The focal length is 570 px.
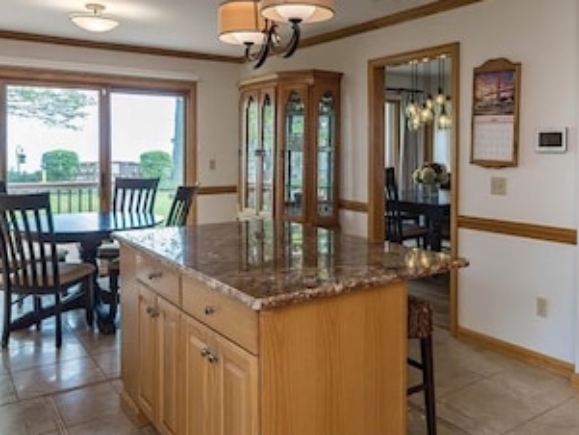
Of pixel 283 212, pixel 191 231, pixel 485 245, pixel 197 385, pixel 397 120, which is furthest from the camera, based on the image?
pixel 397 120

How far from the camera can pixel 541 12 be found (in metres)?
3.15

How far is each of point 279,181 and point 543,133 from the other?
104 inches

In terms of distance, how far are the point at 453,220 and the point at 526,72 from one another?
3.74 ft

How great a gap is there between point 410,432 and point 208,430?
3.46ft

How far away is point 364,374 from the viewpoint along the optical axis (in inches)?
78.9

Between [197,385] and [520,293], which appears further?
[520,293]

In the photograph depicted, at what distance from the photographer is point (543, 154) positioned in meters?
3.24

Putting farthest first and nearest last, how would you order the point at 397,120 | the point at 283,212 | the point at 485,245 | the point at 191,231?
1. the point at 397,120
2. the point at 283,212
3. the point at 485,245
4. the point at 191,231

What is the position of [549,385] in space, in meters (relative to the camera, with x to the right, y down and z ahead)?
(1.47, 0.94, 3.16)

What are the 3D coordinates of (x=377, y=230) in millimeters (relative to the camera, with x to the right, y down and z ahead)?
(752, 93, 4724)

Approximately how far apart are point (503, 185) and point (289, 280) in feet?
7.04

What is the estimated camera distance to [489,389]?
314cm

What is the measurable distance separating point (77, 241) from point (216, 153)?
2551mm

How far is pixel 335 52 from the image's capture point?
5027 millimetres

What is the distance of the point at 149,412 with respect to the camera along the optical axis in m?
2.79

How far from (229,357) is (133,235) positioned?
1.15m

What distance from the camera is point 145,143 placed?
625 centimetres

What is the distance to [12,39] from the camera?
212 inches

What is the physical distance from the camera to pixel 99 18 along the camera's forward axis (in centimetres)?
417

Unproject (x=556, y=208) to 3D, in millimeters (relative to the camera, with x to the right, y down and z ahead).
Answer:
(1577, -52, 3194)

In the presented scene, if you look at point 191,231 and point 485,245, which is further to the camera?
point 485,245

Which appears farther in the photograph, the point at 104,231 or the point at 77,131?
the point at 77,131
